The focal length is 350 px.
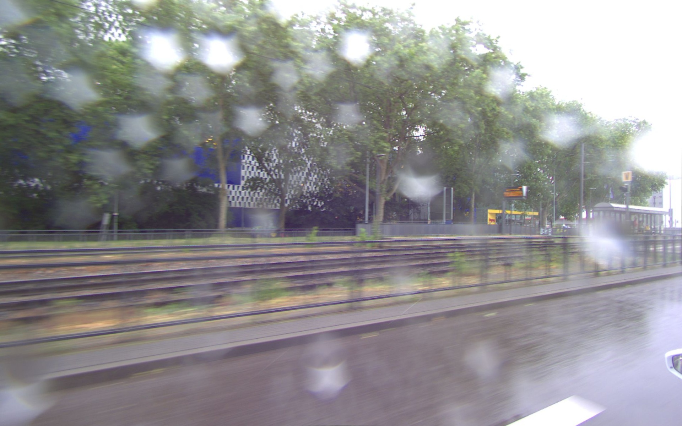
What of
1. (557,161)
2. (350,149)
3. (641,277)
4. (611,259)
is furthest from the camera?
(557,161)

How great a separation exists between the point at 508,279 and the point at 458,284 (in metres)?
1.66

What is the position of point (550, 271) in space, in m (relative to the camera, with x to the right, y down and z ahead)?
(4.61, 1.20, 7.79)

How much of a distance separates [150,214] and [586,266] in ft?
108

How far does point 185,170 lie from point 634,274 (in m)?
39.7

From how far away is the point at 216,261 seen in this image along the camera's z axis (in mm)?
12526

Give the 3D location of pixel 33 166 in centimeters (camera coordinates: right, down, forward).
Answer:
(-2518, -383, 2838)

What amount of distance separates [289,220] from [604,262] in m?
38.8

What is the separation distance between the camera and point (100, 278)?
27.8 ft

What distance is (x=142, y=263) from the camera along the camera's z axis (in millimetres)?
11558

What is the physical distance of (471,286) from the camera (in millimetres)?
6489

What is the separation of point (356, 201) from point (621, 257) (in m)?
42.6

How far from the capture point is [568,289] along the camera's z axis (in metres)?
7.08

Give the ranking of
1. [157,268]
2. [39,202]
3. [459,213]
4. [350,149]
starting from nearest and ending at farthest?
[157,268] < [350,149] < [39,202] < [459,213]

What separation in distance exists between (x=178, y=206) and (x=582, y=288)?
31.4m

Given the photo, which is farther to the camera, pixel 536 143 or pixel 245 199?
pixel 245 199

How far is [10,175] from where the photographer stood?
29725mm

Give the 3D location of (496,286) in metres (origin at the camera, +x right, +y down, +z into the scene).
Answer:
(2.92, 1.30, 6.68)

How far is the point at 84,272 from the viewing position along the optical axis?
33.5ft

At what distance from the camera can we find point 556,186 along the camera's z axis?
51.3 meters

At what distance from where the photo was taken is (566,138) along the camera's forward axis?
43059 mm

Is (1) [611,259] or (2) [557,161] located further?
(2) [557,161]

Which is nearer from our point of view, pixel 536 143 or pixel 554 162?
pixel 536 143
